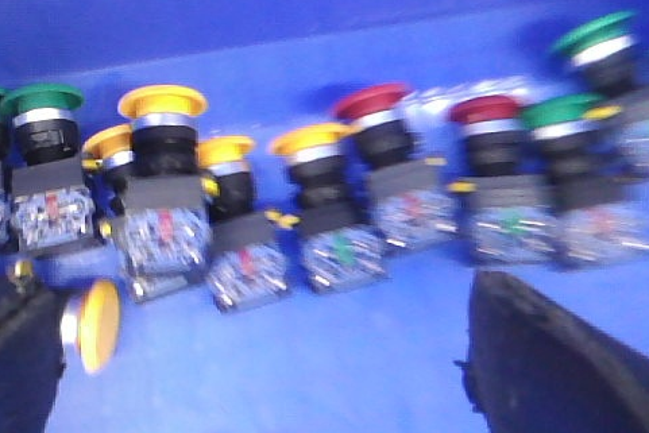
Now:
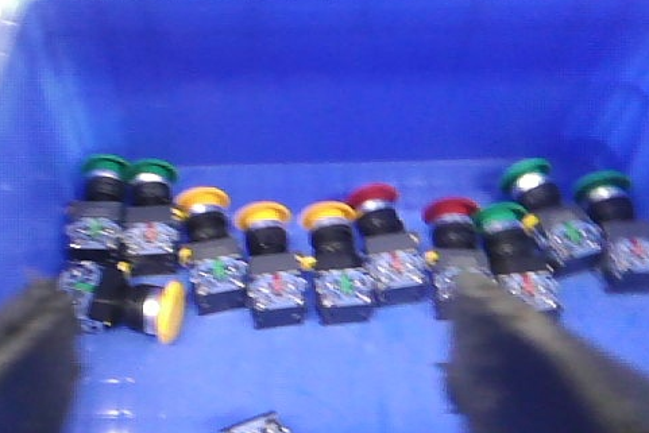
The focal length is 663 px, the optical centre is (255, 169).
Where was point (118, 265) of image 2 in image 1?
[10, 267]
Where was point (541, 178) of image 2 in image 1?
[616, 42]
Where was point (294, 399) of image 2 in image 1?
[286, 413]
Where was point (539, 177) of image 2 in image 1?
[612, 41]
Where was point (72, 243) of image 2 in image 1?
out of view
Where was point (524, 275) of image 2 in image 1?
[596, 211]
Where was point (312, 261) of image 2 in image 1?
[294, 220]
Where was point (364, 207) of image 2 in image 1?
[363, 122]
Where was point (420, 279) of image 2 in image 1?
[448, 227]
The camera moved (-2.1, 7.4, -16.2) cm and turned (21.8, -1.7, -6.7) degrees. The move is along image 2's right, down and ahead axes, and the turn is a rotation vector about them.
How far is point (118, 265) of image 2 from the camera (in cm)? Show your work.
Match in image 1: (10, 267)
Lens distortion: small
Corrected for the turn = (10, 267) rotated by (-21.8, 1.7, 6.7) degrees = (-26, 517)
Shift in y = 517 - 265 = 252 px
Pixels from centre = 517 - 169 = 348 px
Depth = (focal length · move down - pixels from centre · move ahead) / shift = (663 · 7.4 - 348 · (-16.2)) / 252 = (4906.2 - (-5637.6)) / 252 = 10543.8 / 252 = 41.8 cm
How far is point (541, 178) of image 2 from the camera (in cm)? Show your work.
Match in image 1: (616, 42)
Lens distortion: small
Corrected for the turn = (616, 42) rotated by (-21.8, 1.7, 6.7) degrees = (644, 343)
Shift in y = 343 - 178 = 165 px
Pixels from centre = 343 - 169 = 174 px
Depth = (focal length · move down - pixels from centre · move ahead) / shift = (663 · 7.4 - 174 · (-16.2)) / 165 = (4906.2 - (-2818.8)) / 165 = 7725 / 165 = 46.8 cm
